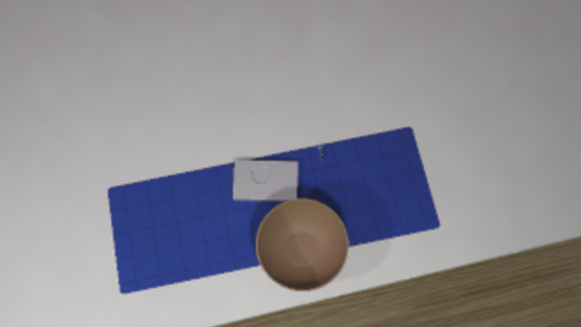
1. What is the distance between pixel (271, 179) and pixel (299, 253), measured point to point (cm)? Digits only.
15
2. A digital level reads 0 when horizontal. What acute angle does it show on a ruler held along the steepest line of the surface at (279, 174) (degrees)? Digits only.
1
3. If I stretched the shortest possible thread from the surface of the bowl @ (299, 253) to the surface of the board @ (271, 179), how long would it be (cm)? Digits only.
3
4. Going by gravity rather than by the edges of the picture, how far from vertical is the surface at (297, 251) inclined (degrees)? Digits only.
90
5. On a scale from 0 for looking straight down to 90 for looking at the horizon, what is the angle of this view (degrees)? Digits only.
16
